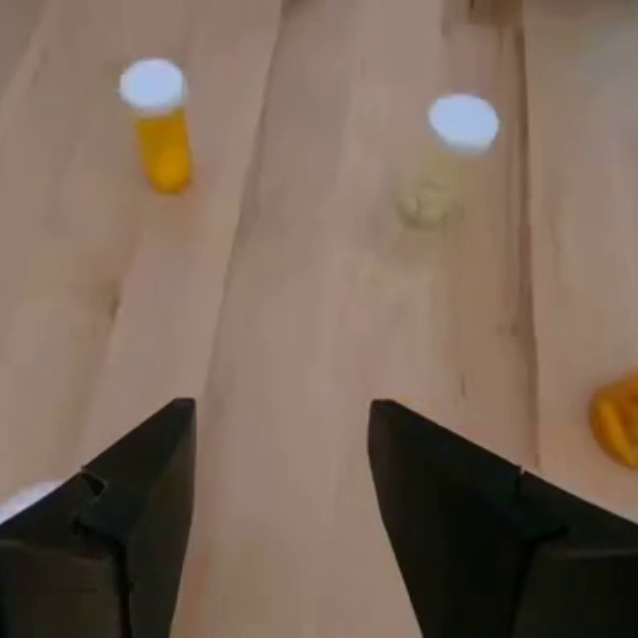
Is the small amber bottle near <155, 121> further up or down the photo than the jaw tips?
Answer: Up.
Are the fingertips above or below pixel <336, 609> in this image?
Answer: Above.
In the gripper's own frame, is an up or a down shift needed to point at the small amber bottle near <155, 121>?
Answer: Up.
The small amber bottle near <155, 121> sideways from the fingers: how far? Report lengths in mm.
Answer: 45 millimeters to the left.
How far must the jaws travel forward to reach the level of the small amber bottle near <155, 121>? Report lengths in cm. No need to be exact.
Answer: ~16 centimeters.
